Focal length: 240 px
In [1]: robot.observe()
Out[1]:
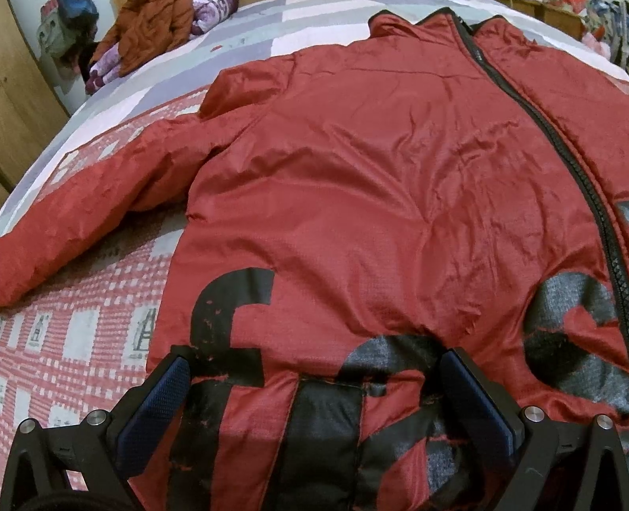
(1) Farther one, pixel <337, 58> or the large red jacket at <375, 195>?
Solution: pixel <337, 58>
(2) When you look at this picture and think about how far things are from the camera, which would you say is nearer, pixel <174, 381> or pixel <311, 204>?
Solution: pixel <174, 381>
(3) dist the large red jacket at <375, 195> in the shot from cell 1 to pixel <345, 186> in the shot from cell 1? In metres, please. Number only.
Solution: 0.016
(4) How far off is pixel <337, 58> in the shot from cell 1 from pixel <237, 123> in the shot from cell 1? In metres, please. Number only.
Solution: 0.139
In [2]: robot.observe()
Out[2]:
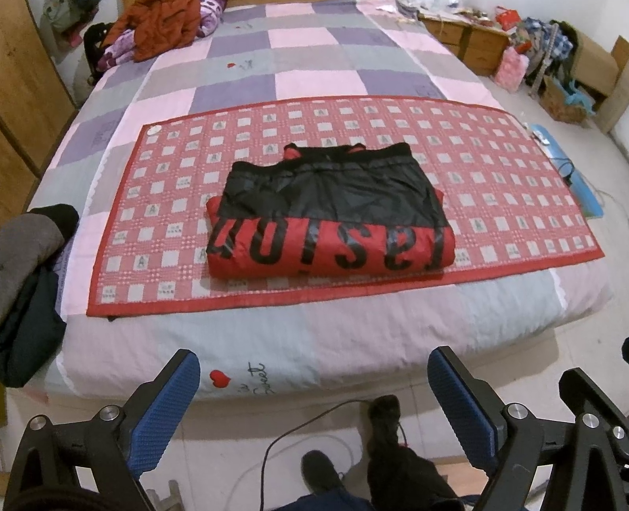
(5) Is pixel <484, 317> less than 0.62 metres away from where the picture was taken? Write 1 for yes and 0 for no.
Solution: 1
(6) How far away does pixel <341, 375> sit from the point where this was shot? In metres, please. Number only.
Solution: 0.391
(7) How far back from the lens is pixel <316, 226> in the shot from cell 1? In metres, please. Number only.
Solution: 0.110
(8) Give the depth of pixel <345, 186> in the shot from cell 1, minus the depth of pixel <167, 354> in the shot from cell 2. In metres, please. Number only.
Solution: -0.266
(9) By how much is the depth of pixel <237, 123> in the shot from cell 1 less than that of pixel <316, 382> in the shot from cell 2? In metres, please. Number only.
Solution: 0.237
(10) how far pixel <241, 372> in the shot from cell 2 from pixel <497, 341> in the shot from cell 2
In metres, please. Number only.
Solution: 0.488
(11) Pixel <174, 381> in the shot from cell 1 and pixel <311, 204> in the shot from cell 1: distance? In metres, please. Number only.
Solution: 0.098
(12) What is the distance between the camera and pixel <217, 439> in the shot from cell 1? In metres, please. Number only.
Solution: 0.073
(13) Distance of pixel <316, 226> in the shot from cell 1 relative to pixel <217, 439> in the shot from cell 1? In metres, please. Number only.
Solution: 0.099
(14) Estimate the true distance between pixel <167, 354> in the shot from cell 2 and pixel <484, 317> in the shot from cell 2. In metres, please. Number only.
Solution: 0.604
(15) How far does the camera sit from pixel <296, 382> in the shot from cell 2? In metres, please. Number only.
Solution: 0.392
